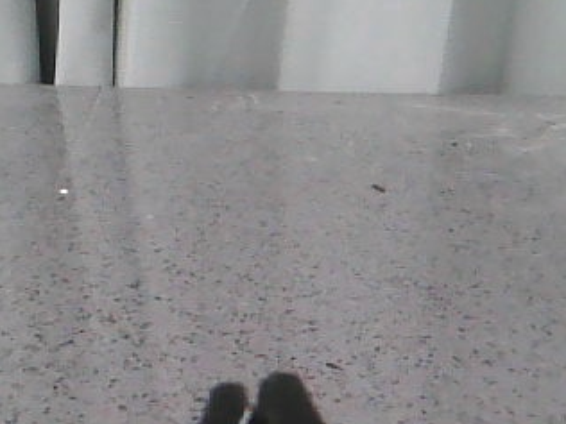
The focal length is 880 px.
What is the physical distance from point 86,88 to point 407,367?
1.236ft

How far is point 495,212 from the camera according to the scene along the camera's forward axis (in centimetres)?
43.7

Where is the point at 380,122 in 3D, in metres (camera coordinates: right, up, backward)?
(0.062, 0.057, -0.567)

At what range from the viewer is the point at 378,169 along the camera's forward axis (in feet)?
1.59

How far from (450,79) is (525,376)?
0.37 m

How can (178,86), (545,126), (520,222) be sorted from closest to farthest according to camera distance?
(520,222) → (545,126) → (178,86)

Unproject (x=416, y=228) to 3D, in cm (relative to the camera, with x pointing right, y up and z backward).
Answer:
(6.2, -0.7, -41.3)

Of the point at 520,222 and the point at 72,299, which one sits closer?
the point at 72,299

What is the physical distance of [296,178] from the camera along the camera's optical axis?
46.8 centimetres

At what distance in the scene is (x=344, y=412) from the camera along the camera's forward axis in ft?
0.91

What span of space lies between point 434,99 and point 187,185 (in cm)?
24.1

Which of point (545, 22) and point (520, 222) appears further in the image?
point (545, 22)

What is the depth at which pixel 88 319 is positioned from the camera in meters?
0.32

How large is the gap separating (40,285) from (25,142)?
0.18 meters

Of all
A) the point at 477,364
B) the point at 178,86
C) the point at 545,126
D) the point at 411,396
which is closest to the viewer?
the point at 411,396

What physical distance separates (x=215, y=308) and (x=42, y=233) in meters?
0.10

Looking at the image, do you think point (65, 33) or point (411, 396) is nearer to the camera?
point (411, 396)

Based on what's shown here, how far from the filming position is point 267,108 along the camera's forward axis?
1.920ft

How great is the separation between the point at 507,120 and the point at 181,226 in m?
0.27

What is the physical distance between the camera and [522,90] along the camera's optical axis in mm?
654

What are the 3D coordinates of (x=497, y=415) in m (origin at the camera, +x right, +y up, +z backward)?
(0.067, -0.064, -0.281)

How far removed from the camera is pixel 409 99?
0.62 metres

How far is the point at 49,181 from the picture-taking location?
44.5 cm
